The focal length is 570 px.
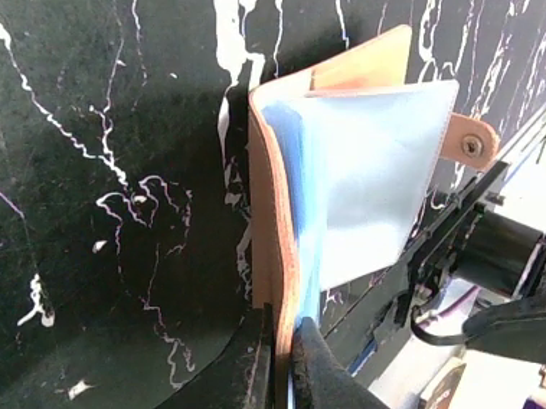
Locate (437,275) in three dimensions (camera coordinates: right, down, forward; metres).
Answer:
(0.128, 0.056, 0.433)

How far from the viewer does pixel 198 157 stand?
0.16m

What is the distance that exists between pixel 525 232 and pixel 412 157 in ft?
0.92

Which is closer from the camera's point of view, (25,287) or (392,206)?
(25,287)

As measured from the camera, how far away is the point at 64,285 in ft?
0.43

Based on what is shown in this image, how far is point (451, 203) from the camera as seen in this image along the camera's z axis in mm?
433

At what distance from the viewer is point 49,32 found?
107 mm

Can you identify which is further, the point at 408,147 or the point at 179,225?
the point at 408,147

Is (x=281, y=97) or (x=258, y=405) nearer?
(x=258, y=405)

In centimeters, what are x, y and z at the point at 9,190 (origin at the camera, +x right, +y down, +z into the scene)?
(-5.1, -0.3, 11.2)

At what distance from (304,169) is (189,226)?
4.2 centimetres

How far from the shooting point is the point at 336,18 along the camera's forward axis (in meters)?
0.19

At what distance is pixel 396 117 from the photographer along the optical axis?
191mm

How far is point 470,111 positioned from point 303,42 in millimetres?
228

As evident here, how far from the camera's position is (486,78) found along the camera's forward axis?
370 millimetres

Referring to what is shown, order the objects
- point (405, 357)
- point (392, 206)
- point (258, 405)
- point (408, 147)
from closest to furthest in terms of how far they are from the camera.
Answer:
point (258, 405)
point (408, 147)
point (392, 206)
point (405, 357)

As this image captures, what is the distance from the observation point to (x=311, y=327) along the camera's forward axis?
0.416 ft

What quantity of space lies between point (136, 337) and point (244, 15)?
3.70 inches

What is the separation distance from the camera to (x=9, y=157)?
0.358ft

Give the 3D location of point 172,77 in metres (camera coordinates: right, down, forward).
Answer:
(-0.024, -0.030, 0.138)

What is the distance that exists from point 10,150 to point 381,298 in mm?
295

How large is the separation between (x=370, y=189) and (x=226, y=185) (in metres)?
0.06

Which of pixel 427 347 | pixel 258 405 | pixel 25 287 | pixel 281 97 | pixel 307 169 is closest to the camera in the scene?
pixel 258 405
